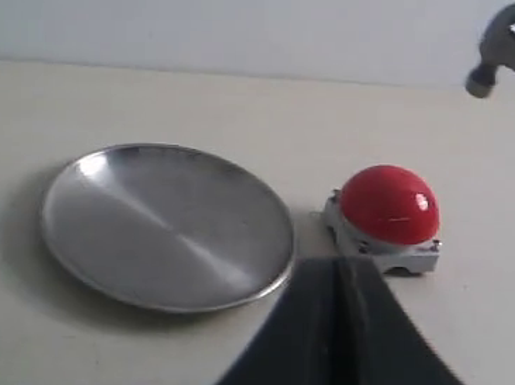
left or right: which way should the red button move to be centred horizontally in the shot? Left
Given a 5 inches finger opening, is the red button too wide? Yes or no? No
